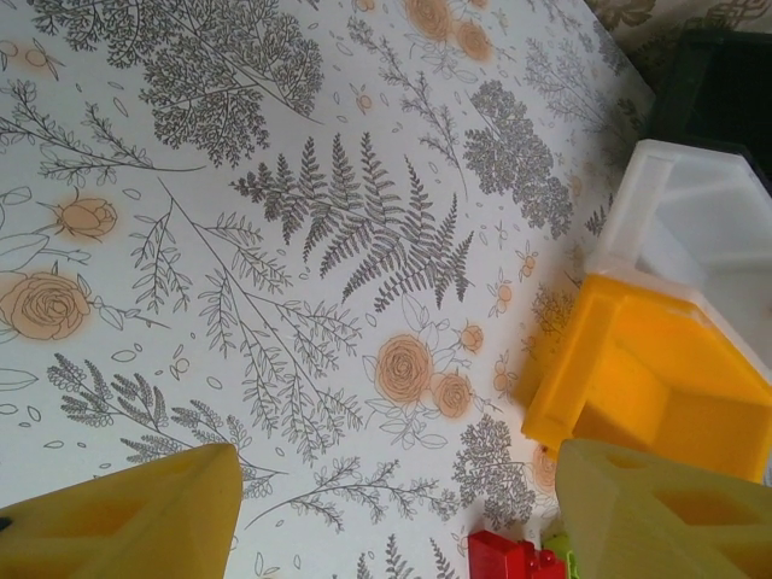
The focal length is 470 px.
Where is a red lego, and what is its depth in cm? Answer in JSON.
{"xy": [497, 557], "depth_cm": 26.9}
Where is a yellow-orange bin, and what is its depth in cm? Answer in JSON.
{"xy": [644, 376], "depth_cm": 35.8}
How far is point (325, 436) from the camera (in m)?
0.244
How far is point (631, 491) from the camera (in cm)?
6.9
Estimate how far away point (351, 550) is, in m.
0.246
